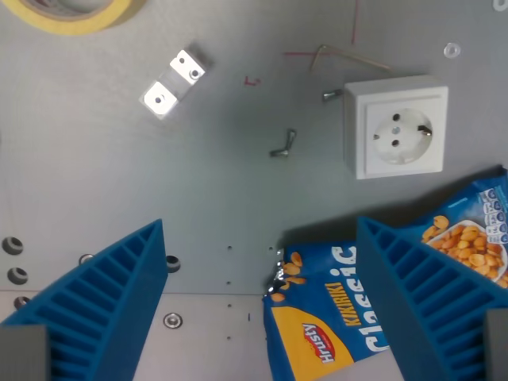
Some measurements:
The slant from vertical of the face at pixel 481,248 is 78°.
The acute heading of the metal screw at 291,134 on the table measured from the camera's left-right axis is 54°.
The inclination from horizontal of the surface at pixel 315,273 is 11°.
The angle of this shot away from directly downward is 22°.
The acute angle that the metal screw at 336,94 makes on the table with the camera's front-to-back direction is 74°.
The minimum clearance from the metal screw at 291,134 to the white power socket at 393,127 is 4 centimetres.
